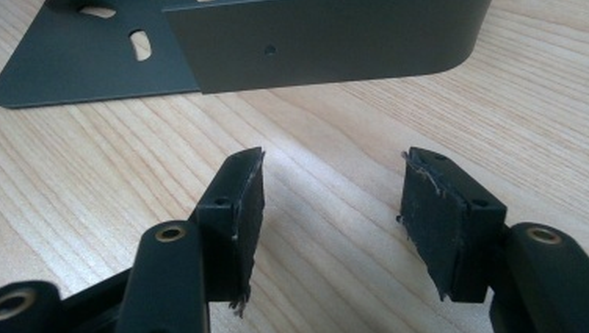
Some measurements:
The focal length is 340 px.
Relative to the camera, is pixel (329, 230) nearer than the desk at (63, 177)? Write 1 for yes and 0 for no.
Answer:
1
What's the straight distance from pixel (368, 146) over to the desk at (63, 177)? No need to be exact.
Answer:
0.12 meters
Depth reading at pixel (126, 30)? No need to be exact.
Answer:
0.17 meters
Give me the depth of pixel (569, 171). No need to be exact.
Answer:
0.11 meters
What distance separates pixel (368, 146) from the camera? No need to be exact.
Answer:
0.12 meters
What's the depth to pixel (216, 163)? No need to be exact.
Answer:
0.13 meters
What is the depth value of pixel (285, 241)? No need to be exact.
Answer:
0.11 meters
Give me the depth of pixel (505, 127). No need to be exact.
Answer:
0.12 meters
